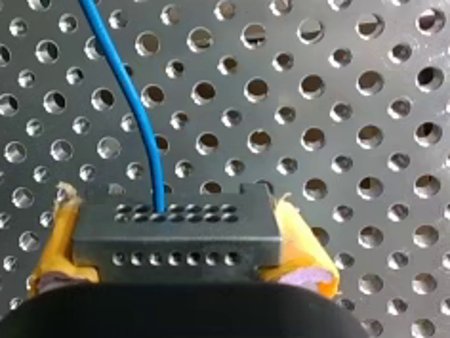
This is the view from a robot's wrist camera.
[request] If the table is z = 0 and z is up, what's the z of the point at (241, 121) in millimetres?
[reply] 0 millimeters
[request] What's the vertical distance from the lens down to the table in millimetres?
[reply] 217 millimeters
